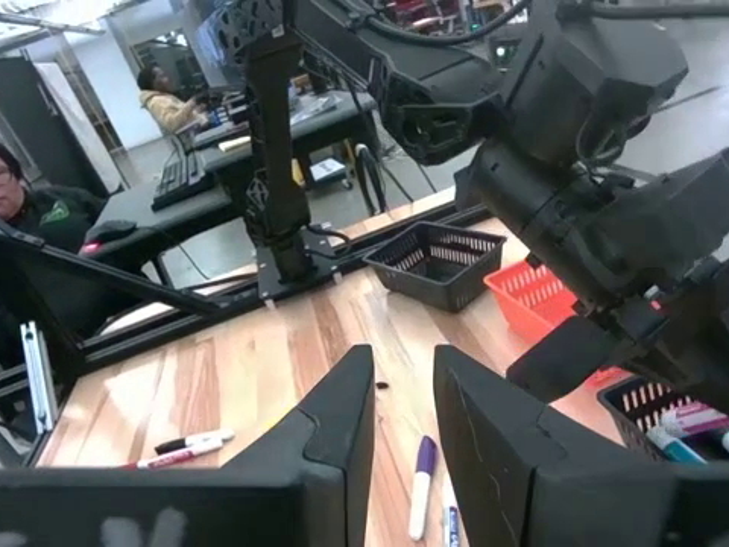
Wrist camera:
Operator: Out of the point at 600,479 and the point at 296,300, which one is the farther away?
Robot: The point at 296,300, by depth.
Operator: Of the point at 266,224 and the point at 479,75, which sits deeper in the scene?
Robot: Farther: the point at 266,224
Operator: Give an estimate of the distance between the point at 296,300 and the point at 479,75.
Robot: About 47.1 cm.
Operator: is the camera less than 30 cm away from the point at 483,306
Robot: no
Operator: What's the camera depth reading for the point at 107,395?
Robot: Around 65.2 cm.
Operator: For this image, determine the depth of the point at 653,208.
Robot: Maybe 23.3 cm.
